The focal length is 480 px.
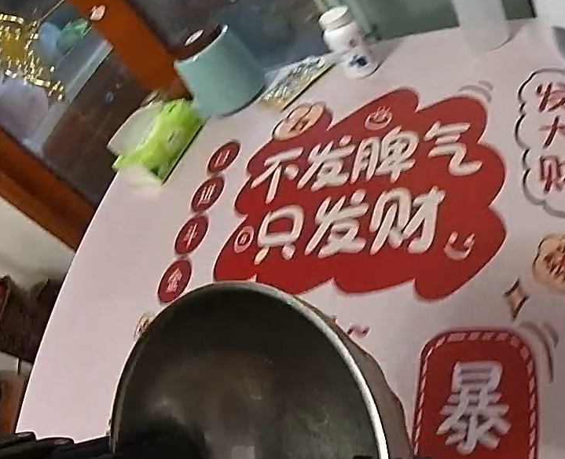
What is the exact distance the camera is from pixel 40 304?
1.594m

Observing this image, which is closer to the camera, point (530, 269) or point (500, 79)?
point (530, 269)

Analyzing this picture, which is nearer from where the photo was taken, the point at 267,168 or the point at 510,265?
the point at 510,265

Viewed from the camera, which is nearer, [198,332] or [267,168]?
[198,332]

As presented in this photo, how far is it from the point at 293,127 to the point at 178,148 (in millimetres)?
215

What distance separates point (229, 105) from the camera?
760 mm

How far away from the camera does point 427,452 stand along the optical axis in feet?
1.032

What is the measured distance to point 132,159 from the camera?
74.7cm

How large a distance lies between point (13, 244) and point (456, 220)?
1728mm

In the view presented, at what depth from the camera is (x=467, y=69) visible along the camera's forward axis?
555 millimetres

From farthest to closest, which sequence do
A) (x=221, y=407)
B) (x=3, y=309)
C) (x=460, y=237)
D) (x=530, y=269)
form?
(x=3, y=309), (x=460, y=237), (x=530, y=269), (x=221, y=407)

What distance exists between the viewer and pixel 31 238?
5.285 feet

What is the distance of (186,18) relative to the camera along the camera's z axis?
2.599 ft

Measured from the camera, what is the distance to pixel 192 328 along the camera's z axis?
6.04 inches

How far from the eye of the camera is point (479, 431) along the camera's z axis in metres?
0.303

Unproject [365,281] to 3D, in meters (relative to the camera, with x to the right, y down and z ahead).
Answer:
(0.077, 0.048, 0.438)

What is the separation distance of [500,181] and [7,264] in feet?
6.087

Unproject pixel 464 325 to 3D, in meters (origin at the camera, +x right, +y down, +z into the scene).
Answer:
(0.146, 0.075, 0.361)

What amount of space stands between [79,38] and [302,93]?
1.401 metres

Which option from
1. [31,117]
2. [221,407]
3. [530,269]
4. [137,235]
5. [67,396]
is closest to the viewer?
[221,407]

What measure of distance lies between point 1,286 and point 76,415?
1163mm

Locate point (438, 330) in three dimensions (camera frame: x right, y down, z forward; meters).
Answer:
(0.127, 0.081, 0.369)

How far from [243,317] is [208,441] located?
0.154ft
